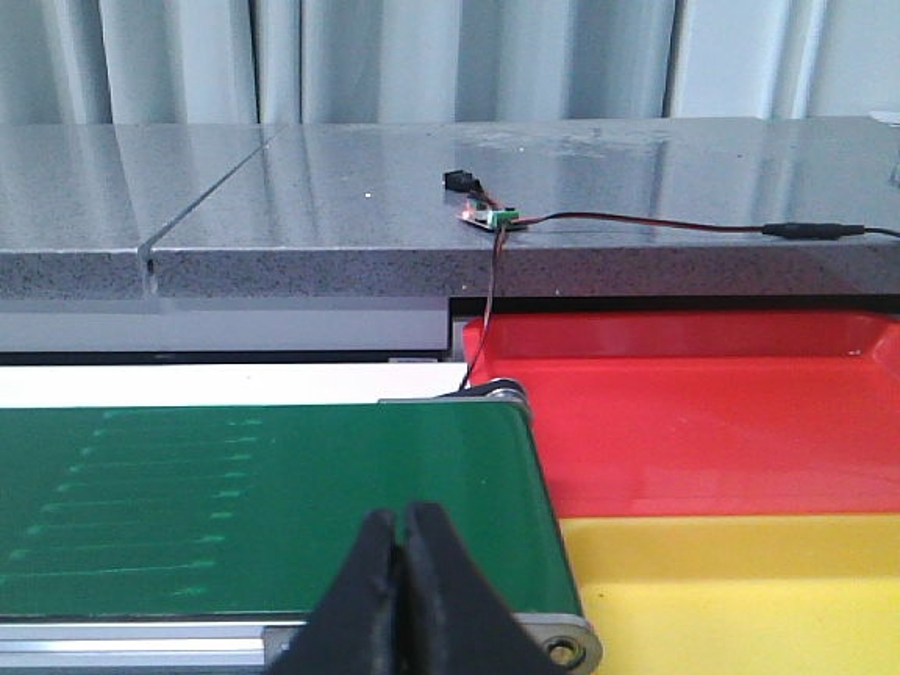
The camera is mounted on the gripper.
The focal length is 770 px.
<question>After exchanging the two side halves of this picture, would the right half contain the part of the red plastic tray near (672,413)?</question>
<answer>no</answer>
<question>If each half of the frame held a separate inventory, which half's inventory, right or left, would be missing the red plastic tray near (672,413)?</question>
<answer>left</answer>
